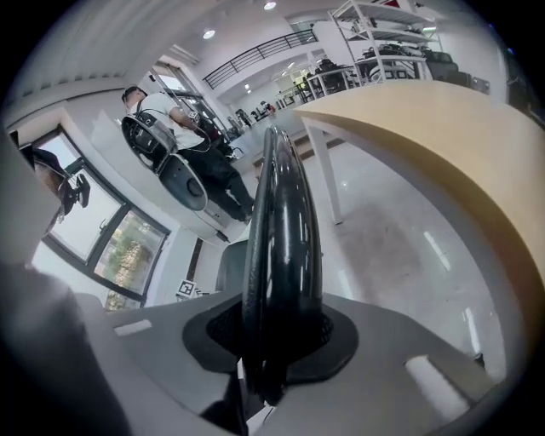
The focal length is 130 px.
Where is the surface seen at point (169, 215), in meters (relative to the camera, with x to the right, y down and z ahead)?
(-1.245, -0.077, 1.301)

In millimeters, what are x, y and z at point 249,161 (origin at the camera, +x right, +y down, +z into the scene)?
(-415, -1083, 2180)

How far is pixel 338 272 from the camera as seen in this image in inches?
28.56

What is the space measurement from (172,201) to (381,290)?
6.270 ft

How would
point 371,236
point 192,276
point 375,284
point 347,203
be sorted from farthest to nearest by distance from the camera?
1. point 192,276
2. point 347,203
3. point 371,236
4. point 375,284

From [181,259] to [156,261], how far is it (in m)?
0.331

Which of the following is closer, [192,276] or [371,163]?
[371,163]

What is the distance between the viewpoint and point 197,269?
1.385 meters

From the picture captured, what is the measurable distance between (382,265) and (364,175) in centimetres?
82.5

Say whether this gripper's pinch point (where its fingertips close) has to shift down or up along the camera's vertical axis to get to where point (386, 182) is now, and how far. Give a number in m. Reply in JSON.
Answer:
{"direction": "up", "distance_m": 0.389}

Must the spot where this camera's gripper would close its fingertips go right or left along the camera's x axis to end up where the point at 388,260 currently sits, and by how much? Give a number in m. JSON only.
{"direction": "right", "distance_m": 0.713}

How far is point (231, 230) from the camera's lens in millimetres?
1505

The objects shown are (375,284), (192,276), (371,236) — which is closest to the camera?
(375,284)

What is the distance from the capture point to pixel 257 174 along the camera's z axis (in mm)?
1868

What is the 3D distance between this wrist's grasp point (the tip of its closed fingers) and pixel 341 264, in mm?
807

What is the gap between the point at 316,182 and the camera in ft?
4.186

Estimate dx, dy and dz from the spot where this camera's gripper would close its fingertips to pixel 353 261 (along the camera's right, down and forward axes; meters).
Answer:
(0.515, 0.196, 0.609)

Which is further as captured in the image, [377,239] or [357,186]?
[357,186]

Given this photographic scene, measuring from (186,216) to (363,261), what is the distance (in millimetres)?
1743

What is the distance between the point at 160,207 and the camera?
1206 mm

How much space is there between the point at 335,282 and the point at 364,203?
0.652 m

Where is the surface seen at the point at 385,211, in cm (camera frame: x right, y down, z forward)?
(83.0, -7.3, 77.5)

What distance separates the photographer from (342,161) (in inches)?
49.90

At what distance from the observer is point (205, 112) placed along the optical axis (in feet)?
6.202

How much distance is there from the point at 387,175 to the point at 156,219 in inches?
102.63

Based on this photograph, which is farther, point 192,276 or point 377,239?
point 192,276

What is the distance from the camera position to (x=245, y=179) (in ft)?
6.962
